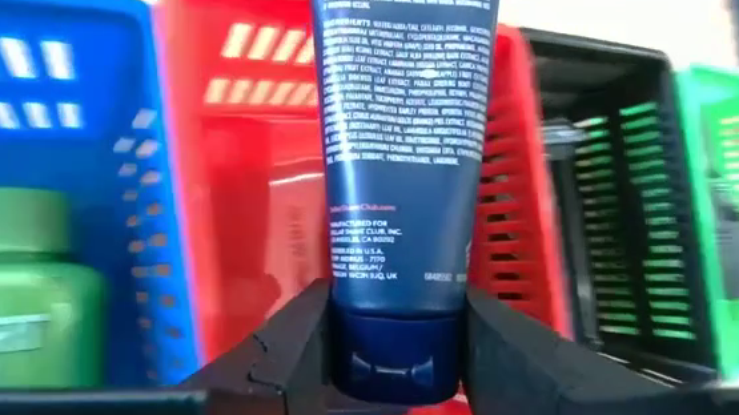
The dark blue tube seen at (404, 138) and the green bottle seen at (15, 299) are 0.09m apart.
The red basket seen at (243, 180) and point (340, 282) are 0.07m apart.
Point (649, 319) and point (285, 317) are 0.21m apart.
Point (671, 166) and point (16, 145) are 0.25m apart.
